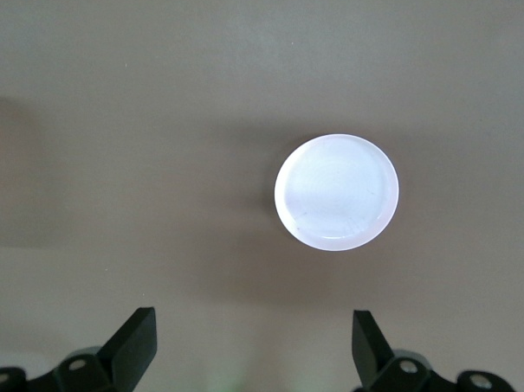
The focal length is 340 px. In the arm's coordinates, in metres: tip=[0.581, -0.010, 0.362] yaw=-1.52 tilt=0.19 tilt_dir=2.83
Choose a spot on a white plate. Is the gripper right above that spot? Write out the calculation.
White plate: pixel (338, 182)
Spot straight below the gripper: (285, 167)
Error right in the picture ≈ 0.080 m
Error up in the picture ≈ -0.025 m
Picture right, in the arm's axes = (cos(yaw), sin(yaw)) = (cos(-1.52), sin(-1.52)) = (0.051, -0.999)
Picture up, in the arm's axes = (-sin(yaw), cos(yaw)) = (0.999, 0.051)
Move = error right × picture right + error up × picture up = 0.080 × (0.051, -0.999) + (-0.025) × (0.999, 0.051) = (-0.021, -0.081) m
Target = tip + move = (0.581, -0.010) + (-0.021, -0.081) = (0.560, -0.091) m
Length of the move = √((-0.021)² + (-0.081)²) = 0.084 m
Lined up (within 0.02 m)? 0.084 ≥ 0.02, so no
